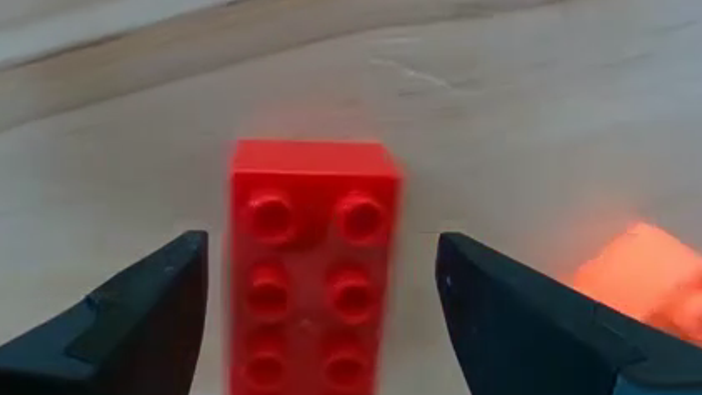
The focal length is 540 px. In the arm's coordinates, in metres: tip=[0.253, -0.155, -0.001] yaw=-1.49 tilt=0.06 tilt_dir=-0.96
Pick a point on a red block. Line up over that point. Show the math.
Red block: at (315, 187)
Where the gripper would land: (334, 258)
Gap right in the image ≈ -0.005 m
Gap up in the image ≈ 0.020 m
Image right, in the arm's axes = (cos(yaw), sin(yaw)) = (cos(-1.49), sin(-1.49)) = (0.081, -0.997)
Image up, in the arm's axes = (-sin(yaw), cos(yaw)) = (0.997, 0.081)
Move = gap right · image right + gap up · image up = -0.005 · (0.081, -0.997) + 0.020 · (0.997, 0.081) = (0.020, 0.007) m
Goal = tip + move = (0.253, -0.155) + (0.020, 0.007) = (0.273, -0.148) m
Length of the move = √(0.020² + 0.007²) = 0.021 m
Lined up already (within 0.02 m)? 0.021 ≥ 0.02, so no
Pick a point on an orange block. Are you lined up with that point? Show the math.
Orange block: at (649, 275)
Where the gripper would land: (334, 258)
Gap right in the image ≈ 0.067 m
Gap up in the image ≈ -0.005 m
Image right, in the arm's axes = (cos(yaw), sin(yaw)) = (cos(-1.49), sin(-1.49)) = (0.081, -0.997)
Image up, in the arm's axes = (-sin(yaw), cos(yaw)) = (0.997, 0.081)
Move = gap right · image right + gap up · image up = 0.067 · (0.081, -0.997) + (-0.005) · (0.997, 0.081) = (0.000, -0.067) m
Goal = tip + move = (0.253, -0.155) + (0.000, -0.067) = (0.253, -0.222) m
Length of the move = √(0.000² + (-0.067)²) = 0.067 m
Lined up (within 0.02 m)? 0.067 ≥ 0.02, so no
